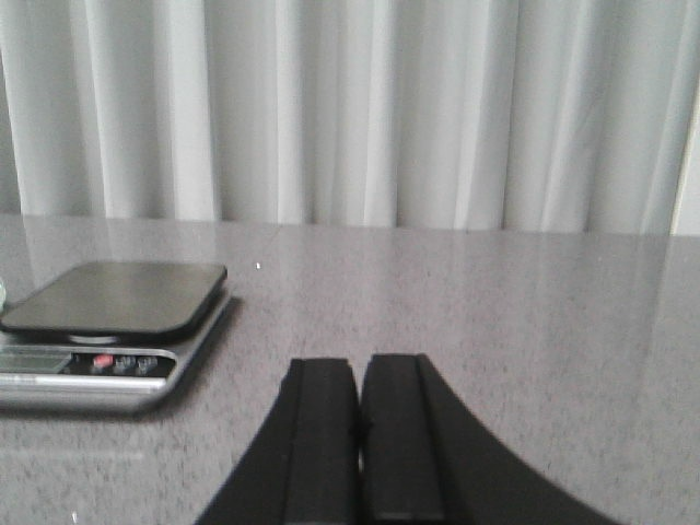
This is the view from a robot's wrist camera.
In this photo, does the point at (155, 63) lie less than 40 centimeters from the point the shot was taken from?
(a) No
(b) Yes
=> a
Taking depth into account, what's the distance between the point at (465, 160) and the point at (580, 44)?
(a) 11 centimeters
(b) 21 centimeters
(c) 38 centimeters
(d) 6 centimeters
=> b
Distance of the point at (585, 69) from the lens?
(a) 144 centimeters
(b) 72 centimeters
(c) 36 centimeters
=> b
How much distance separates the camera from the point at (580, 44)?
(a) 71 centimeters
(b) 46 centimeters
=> a
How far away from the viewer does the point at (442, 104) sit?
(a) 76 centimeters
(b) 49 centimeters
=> a
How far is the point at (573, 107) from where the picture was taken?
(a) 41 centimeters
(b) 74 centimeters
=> b
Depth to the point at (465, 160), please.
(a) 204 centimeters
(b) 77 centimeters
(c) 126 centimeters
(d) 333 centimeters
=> b
